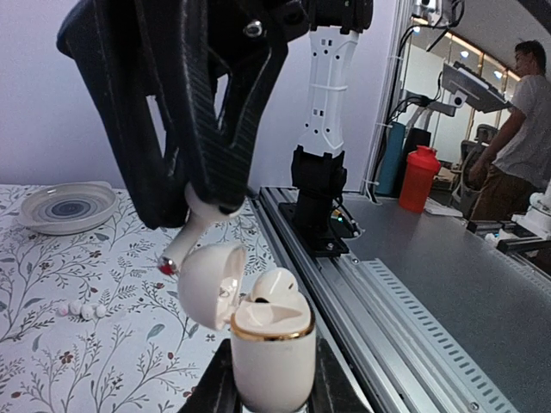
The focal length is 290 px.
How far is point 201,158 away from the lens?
0.211ft

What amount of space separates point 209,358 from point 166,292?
0.104 metres

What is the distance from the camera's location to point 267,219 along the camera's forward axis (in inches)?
21.84

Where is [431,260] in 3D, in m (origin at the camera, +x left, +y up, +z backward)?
(-0.286, -0.104, -0.470)

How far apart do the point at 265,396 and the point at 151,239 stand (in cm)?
39.7

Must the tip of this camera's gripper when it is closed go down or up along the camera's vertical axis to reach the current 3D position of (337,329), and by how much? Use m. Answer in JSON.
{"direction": "down", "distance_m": 0.087}

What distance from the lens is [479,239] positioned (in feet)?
1.946

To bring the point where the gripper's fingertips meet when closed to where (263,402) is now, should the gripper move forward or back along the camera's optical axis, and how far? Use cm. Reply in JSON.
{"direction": "back", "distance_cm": 3.4}

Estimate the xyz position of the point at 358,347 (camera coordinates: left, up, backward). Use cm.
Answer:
(-8.9, -15.1, -27.2)

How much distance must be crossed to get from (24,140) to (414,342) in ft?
2.772

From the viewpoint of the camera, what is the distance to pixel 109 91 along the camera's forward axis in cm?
6.4

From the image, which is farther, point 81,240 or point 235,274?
point 81,240

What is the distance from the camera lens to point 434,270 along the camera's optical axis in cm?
43.6

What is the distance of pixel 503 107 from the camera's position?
0.523 m

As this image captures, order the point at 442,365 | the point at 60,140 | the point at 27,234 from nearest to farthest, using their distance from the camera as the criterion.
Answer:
1. the point at 442,365
2. the point at 27,234
3. the point at 60,140

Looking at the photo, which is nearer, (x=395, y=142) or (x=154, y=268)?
(x=154, y=268)

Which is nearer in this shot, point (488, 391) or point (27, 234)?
point (488, 391)

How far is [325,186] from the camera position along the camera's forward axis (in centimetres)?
45.4

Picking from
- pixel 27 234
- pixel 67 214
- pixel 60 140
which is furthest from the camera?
pixel 60 140

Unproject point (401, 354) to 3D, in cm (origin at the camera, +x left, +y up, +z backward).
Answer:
(-13.6, -16.0, -26.3)

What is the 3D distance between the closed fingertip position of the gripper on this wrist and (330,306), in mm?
260

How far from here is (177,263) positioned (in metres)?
0.073

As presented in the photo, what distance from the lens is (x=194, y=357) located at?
0.771 feet

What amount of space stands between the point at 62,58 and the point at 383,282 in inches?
29.98

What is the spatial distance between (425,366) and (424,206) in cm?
60.4

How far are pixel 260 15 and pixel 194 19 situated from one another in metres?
0.042

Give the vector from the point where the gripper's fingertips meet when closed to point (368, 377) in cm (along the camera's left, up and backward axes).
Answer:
(-9.1, -11.4, -14.1)
